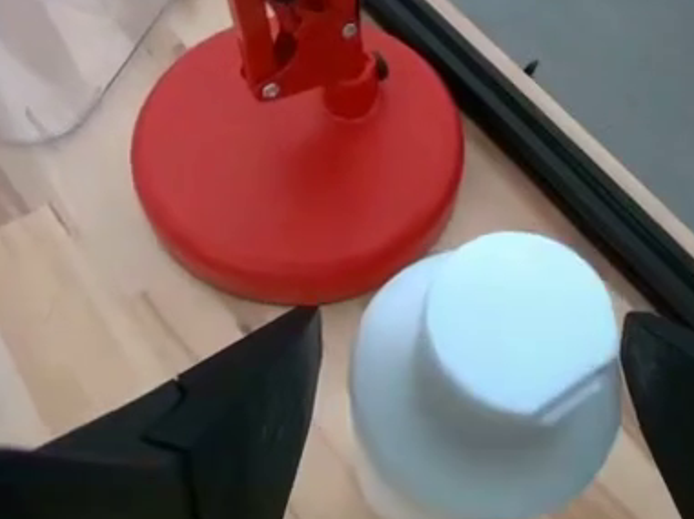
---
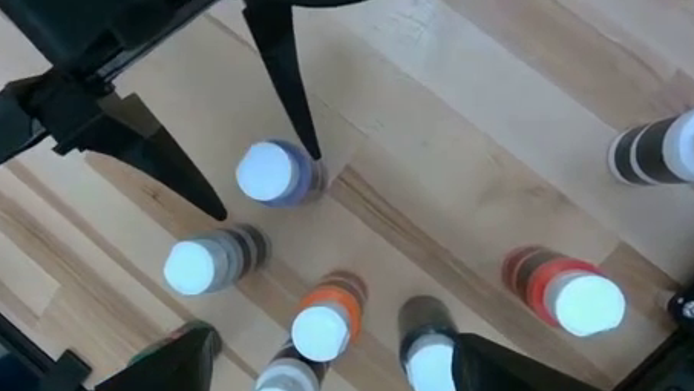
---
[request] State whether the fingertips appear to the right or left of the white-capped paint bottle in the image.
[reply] Right
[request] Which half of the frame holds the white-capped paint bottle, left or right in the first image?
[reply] Right
